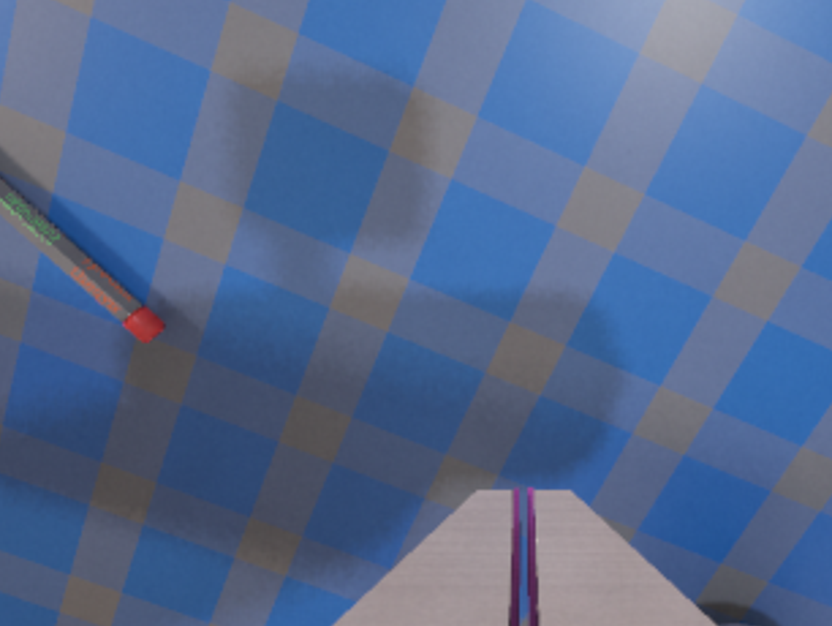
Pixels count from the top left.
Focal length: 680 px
In the plane perpendicular to the gripper's axis, the tool must move to align with the pencil at (31, 224) by 15.1cm to the left and 1.3cm up.
The side of the gripper that the spot at pixel (460, 306) is on is the left.
Laterally, the spot at pixel (604, 485) lies away from the gripper tips by 3.0cm to the right.
Projected onto the approach axis, the distance from the fingertips to the pencil at (31, 224) comes to 12.4cm.
